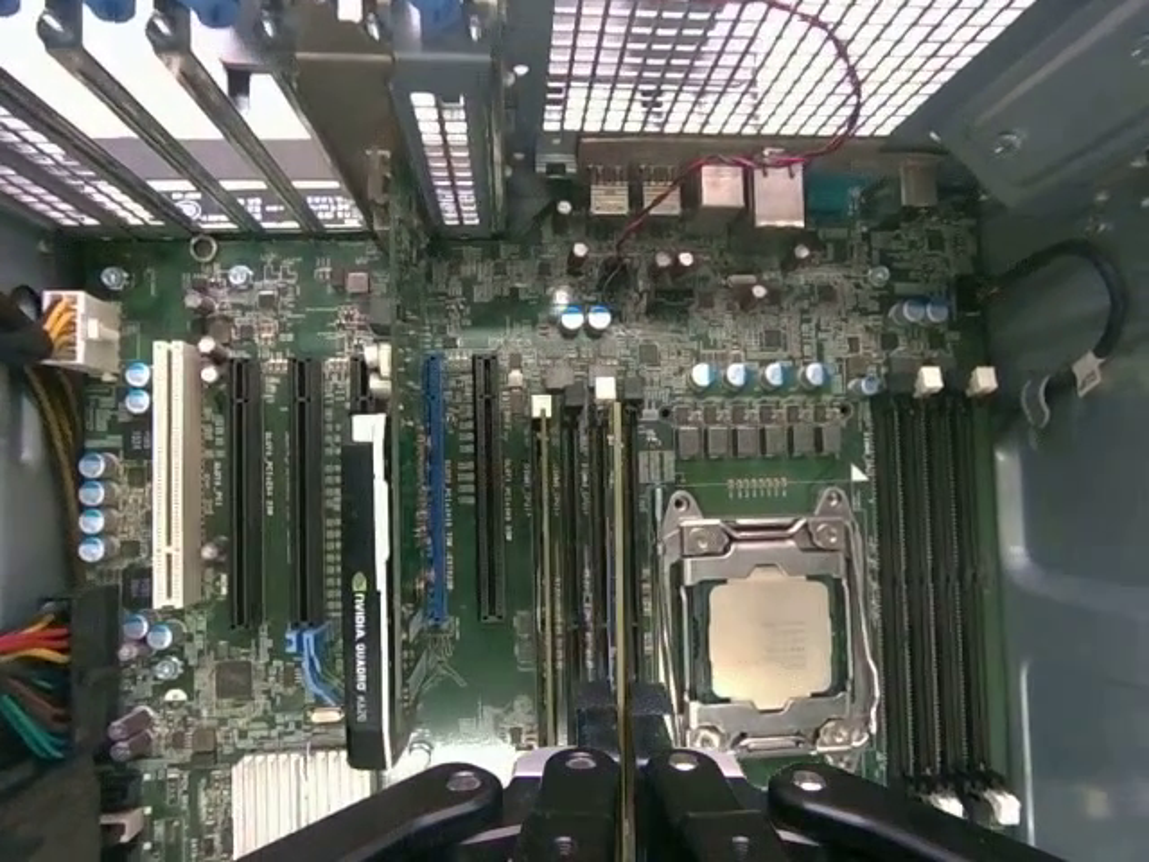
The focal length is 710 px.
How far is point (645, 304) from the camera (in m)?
0.254
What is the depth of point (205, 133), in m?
0.173
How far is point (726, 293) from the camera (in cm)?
25.7
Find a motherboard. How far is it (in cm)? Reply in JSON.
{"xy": [444, 501], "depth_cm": 24.4}
